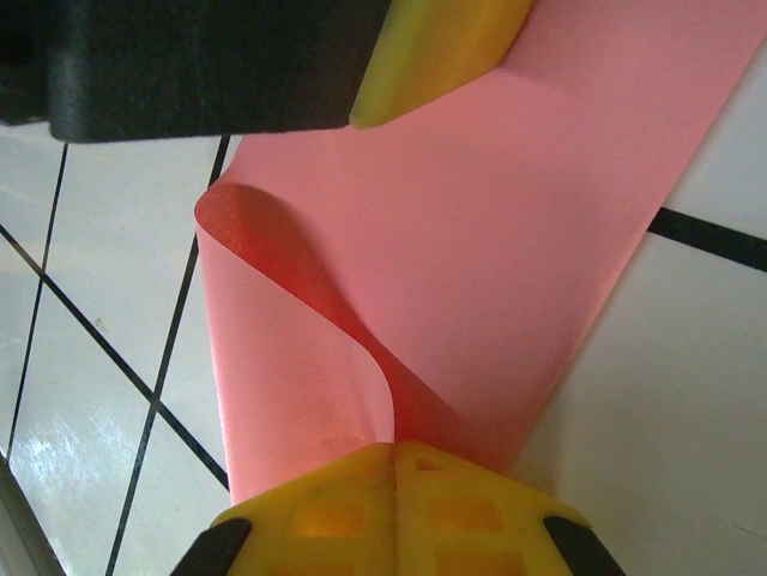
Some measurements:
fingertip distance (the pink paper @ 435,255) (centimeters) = 4.3
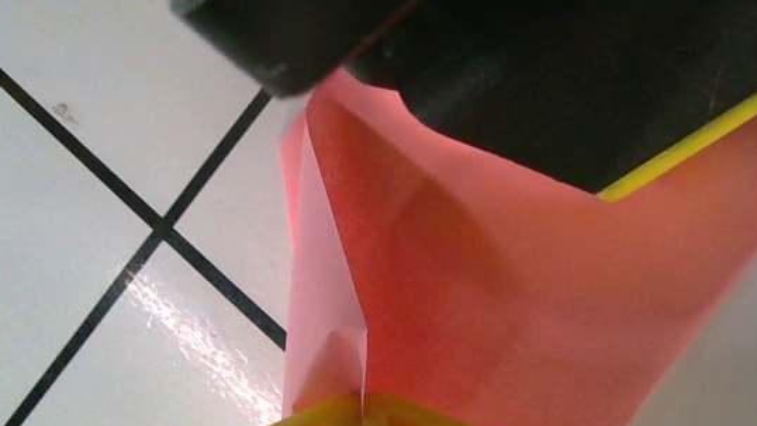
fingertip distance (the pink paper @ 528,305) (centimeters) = 5.0
